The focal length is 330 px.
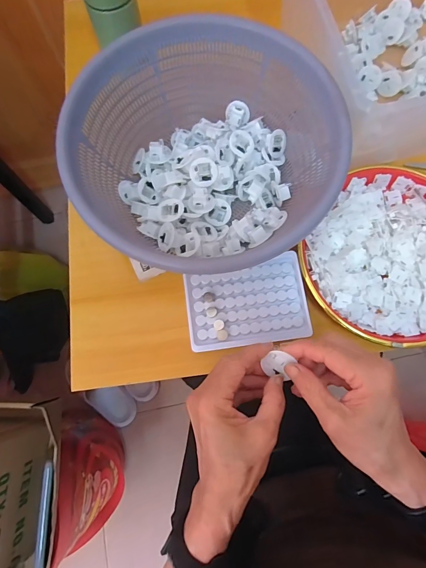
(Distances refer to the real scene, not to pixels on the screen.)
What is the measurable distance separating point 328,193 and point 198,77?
23.8cm

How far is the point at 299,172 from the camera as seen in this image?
1.334ft

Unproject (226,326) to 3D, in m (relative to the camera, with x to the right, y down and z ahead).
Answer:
(0.014, 0.046, 0.356)

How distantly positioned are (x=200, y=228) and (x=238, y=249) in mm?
53

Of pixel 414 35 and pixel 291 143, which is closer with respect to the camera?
pixel 291 143

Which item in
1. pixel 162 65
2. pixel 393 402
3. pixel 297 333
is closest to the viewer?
pixel 393 402

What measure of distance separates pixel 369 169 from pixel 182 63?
0.869ft

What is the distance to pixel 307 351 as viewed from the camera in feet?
0.88

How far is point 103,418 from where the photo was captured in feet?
2.65

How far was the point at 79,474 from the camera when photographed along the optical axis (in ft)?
1.87

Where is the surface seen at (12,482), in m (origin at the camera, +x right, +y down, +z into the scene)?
(-0.249, 0.246, 0.409)

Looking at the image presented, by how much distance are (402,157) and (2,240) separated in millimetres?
978

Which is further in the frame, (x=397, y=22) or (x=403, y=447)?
(x=397, y=22)

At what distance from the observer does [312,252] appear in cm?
39.2

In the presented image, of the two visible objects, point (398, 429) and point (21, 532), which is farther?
point (21, 532)

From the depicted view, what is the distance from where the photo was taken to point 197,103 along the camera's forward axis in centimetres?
44.1

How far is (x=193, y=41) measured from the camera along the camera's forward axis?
38.2 cm

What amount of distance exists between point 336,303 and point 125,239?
0.25m

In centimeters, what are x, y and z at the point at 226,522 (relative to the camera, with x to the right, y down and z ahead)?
(1.0, 17.5, 24.3)

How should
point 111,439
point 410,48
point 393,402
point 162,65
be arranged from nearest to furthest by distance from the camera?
point 393,402
point 162,65
point 410,48
point 111,439

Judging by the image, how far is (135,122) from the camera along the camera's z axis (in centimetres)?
42.2

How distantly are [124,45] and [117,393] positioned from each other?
28.59 inches

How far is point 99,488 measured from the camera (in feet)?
2.08
